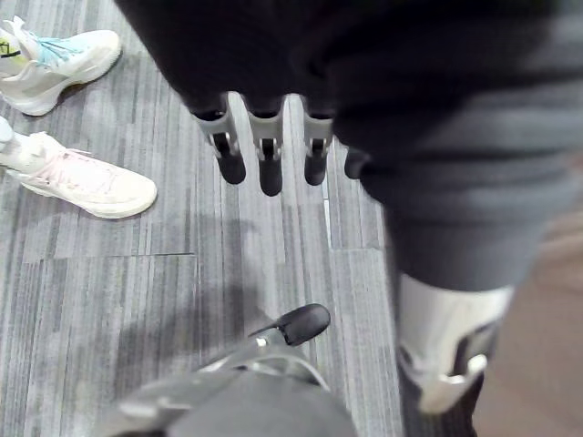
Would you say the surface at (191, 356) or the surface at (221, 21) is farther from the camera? The surface at (191, 356).
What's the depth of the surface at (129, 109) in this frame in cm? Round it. 62 centimeters.
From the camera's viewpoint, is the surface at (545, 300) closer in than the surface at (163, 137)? Yes.
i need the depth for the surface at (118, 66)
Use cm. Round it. 64 centimeters.
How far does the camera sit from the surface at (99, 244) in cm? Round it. 56 centimeters.
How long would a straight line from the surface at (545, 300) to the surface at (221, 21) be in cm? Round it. 46 centimeters.
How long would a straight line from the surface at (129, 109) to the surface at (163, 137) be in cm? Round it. 10 centimeters.
